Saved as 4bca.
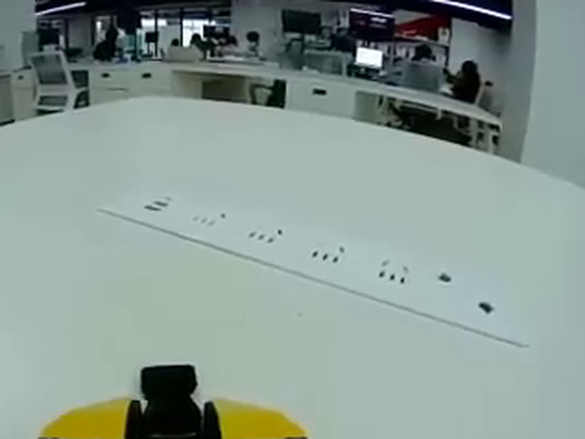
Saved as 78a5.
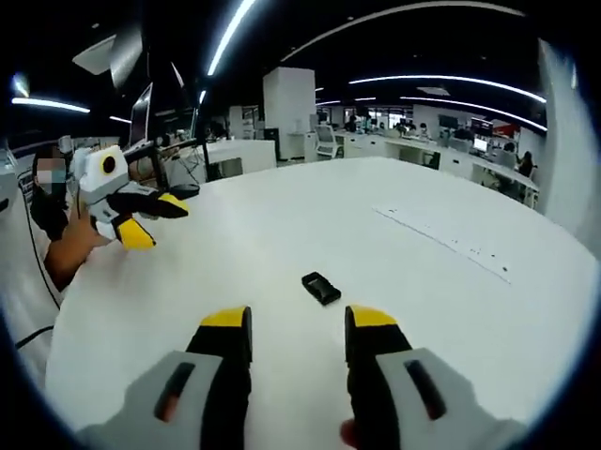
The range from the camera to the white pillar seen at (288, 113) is 4.24 meters.
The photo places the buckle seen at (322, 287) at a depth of 0.18 meters.
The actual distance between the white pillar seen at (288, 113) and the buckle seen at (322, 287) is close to 4.91 meters.
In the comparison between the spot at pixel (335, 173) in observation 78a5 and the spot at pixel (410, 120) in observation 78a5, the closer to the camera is the spot at pixel (335, 173) in observation 78a5.
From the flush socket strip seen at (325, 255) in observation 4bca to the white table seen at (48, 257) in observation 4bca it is 0.17 meters.
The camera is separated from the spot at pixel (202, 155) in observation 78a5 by 1.67 meters.
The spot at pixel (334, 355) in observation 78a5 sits 0.13 meters from the camera.
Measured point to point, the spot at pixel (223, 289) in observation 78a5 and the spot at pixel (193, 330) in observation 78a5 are 0.06 meters apart.
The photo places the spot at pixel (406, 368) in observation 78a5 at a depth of 0.05 meters.
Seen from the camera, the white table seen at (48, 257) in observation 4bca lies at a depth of 0.20 meters.
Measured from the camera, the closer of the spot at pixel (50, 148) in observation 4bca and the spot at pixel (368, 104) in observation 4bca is the spot at pixel (50, 148) in observation 4bca.
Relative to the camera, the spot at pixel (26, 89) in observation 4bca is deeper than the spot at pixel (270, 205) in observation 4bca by 2.55 meters.
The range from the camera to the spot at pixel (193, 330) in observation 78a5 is 0.14 meters.
